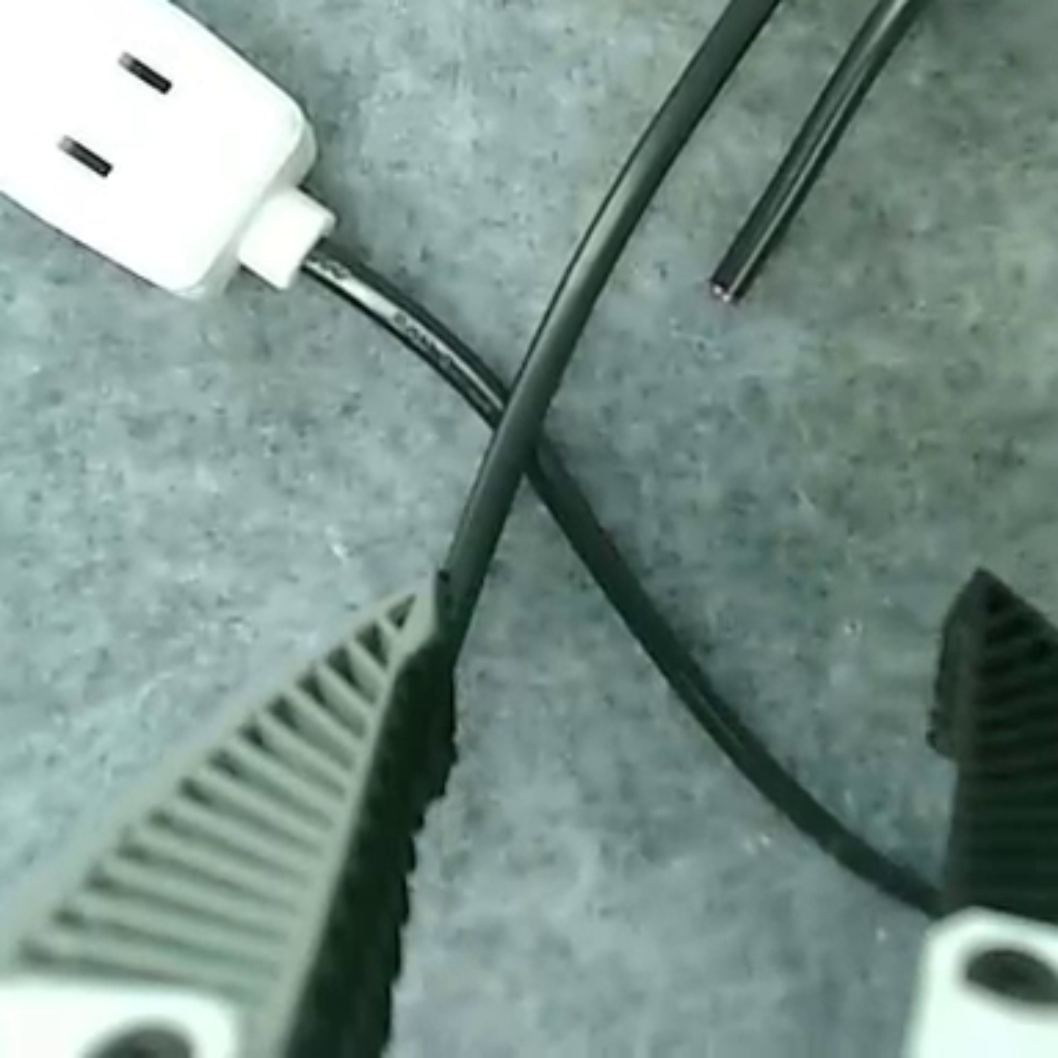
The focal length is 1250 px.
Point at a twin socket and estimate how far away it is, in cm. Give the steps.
Position in the image: (73, 75)
Edge pixels: (28, 212), (172, 3)
Apparent size = sqrt((172 - 28)^2 + (212 - 3)^2) = 254 px
Physical size: about 2.5 cm
Distance = focal length * physical size / apparent size = 1250 * 2.5 / 254 = 12.3 cm
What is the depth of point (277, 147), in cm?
12.5
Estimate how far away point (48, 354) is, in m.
0.14
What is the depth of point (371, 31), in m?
0.14
